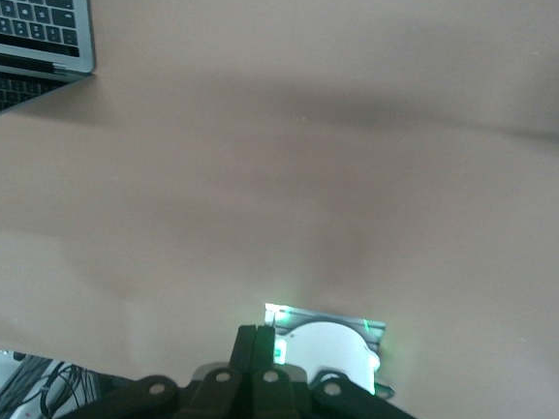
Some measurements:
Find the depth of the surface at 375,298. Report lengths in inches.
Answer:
22.9 inches
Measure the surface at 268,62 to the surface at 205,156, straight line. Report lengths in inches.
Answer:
5.7 inches
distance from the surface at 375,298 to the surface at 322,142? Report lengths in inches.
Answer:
10.6 inches
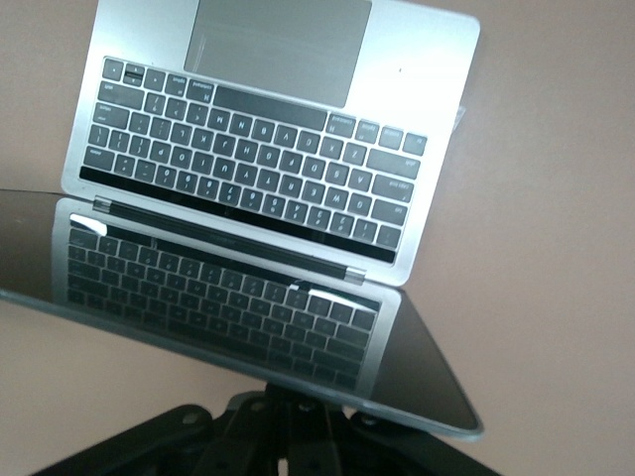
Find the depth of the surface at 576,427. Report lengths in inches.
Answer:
12.0 inches
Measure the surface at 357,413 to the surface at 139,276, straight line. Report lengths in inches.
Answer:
4.7 inches
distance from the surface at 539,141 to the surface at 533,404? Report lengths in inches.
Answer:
8.2 inches
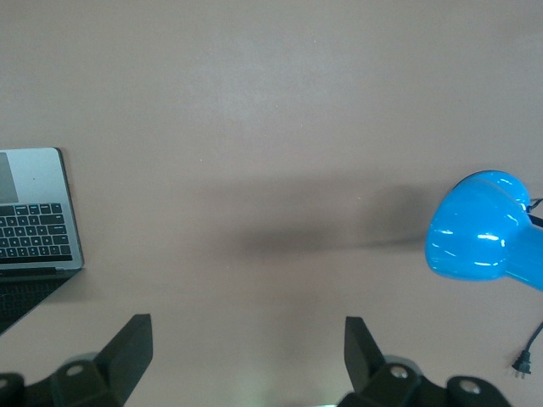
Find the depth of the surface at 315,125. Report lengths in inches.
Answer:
20.5 inches
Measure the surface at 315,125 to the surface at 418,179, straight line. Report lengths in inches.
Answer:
7.7 inches
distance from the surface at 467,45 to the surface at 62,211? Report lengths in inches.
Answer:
27.5 inches
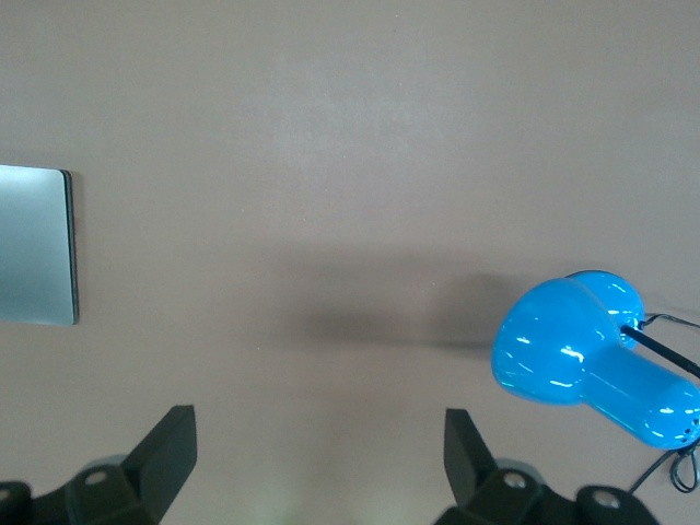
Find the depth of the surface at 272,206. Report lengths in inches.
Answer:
21.7 inches
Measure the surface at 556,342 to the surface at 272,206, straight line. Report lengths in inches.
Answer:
14.6 inches
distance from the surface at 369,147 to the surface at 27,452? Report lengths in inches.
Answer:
26.7 inches
